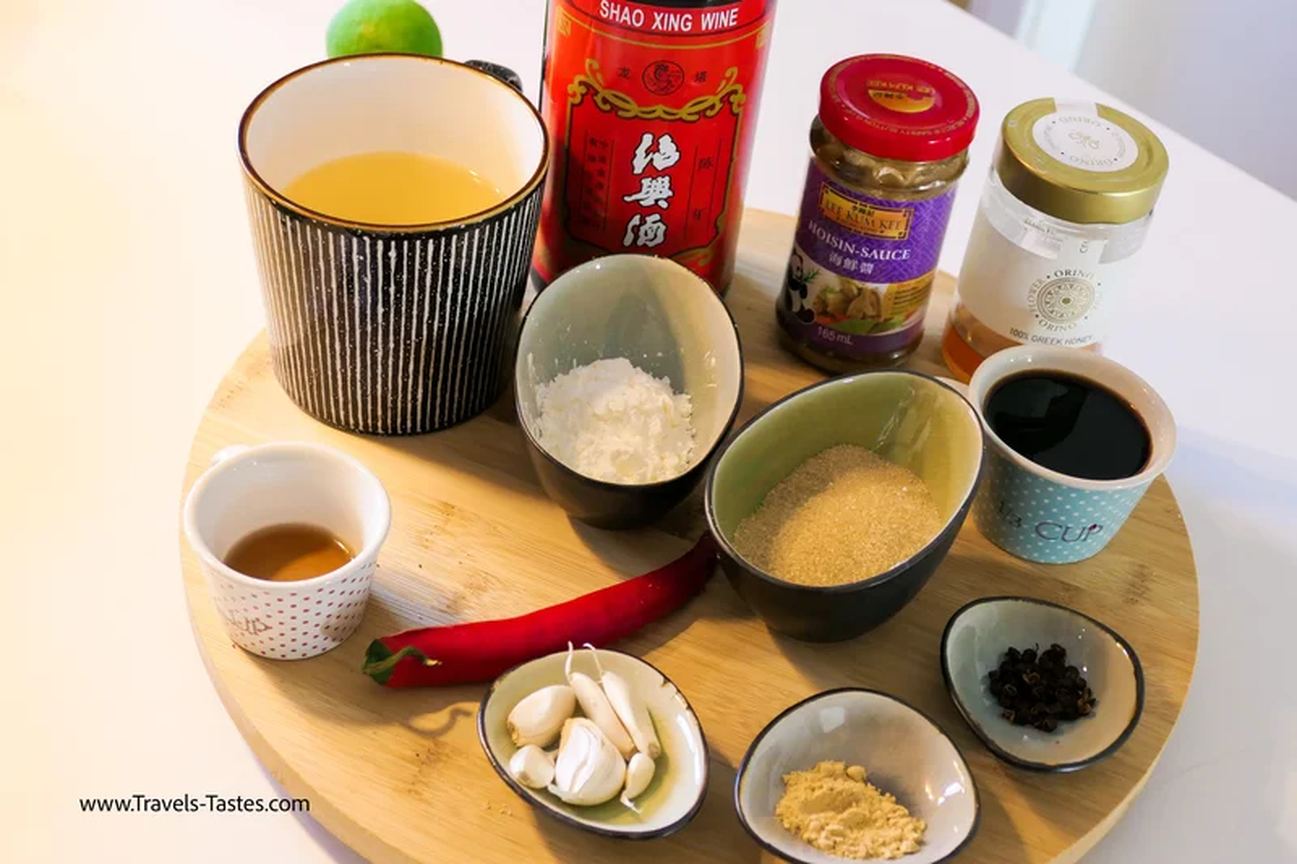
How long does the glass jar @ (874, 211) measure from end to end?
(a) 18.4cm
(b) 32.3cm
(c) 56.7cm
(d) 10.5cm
d
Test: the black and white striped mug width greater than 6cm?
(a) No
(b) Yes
b
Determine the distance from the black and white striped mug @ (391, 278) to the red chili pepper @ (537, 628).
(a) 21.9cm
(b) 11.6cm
b
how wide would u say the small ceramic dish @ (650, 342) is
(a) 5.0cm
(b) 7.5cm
b
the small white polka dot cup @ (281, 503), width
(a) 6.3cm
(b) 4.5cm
a
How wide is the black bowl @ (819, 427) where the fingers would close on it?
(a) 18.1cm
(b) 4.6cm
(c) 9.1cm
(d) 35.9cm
c
